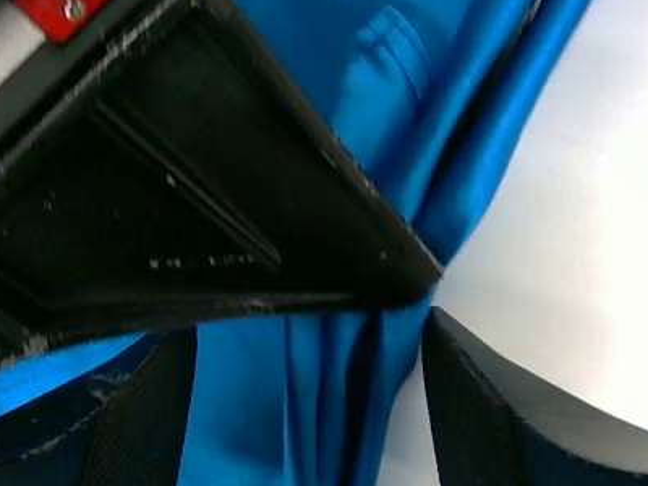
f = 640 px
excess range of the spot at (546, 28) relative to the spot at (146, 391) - 3.2 cm
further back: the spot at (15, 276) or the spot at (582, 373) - the spot at (582, 373)
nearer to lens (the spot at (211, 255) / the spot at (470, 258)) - the spot at (211, 255)
